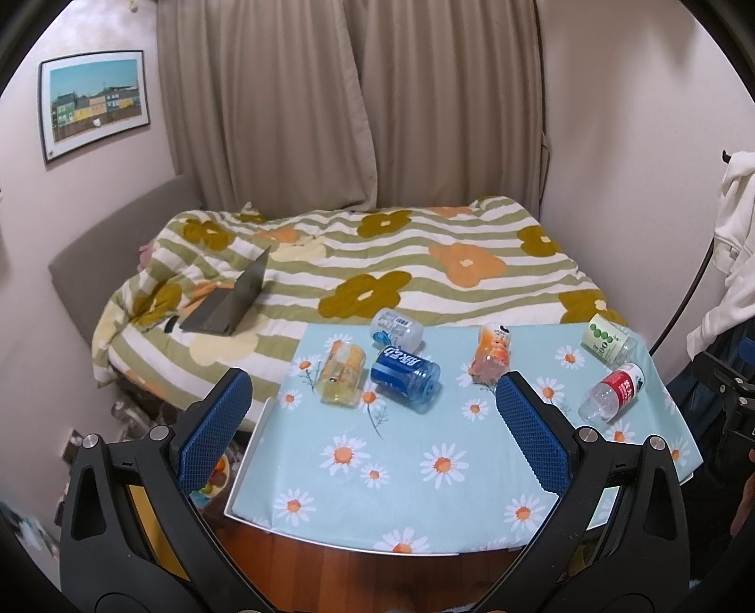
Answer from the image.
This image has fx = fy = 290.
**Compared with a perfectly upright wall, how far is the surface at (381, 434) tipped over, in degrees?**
90°

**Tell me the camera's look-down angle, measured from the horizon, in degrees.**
38°

